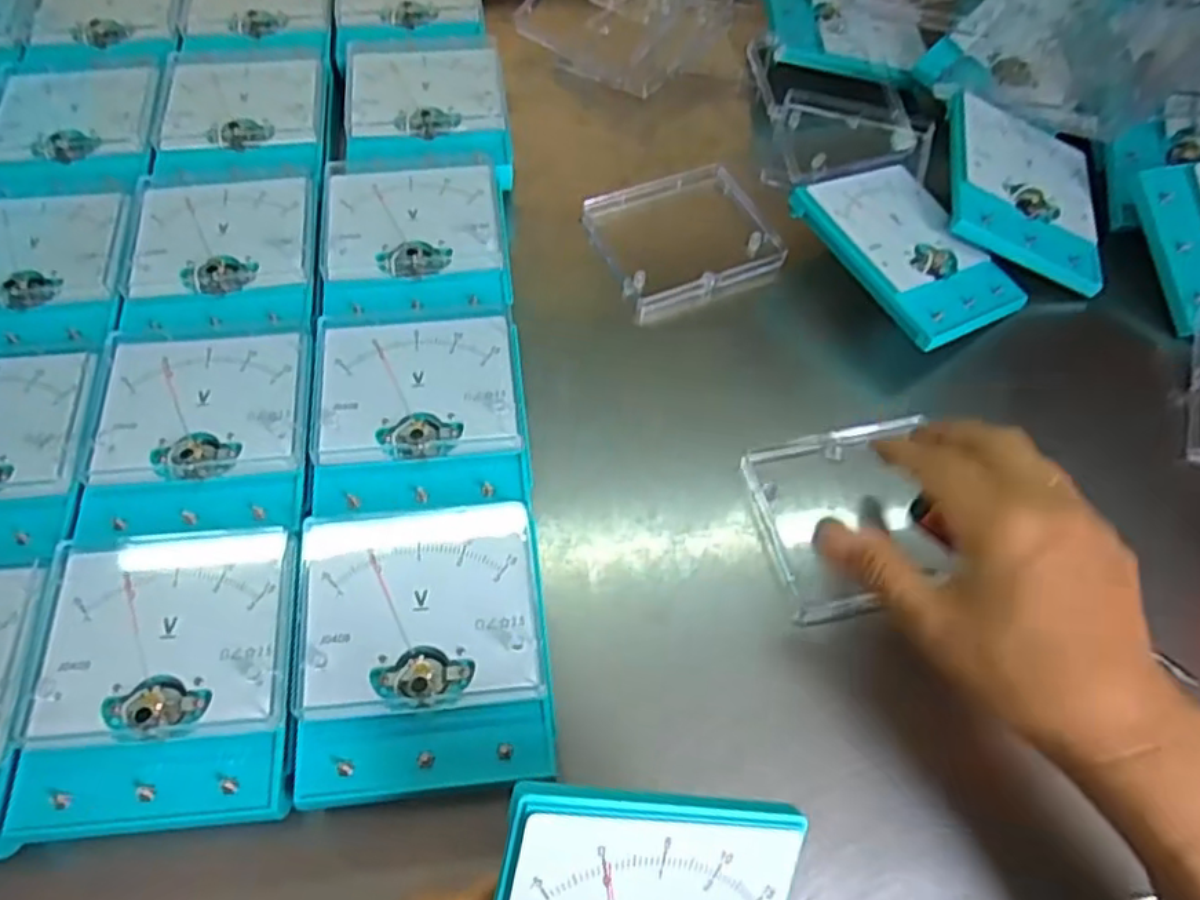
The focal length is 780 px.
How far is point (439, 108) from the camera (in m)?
0.48
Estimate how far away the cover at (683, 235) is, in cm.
47.6
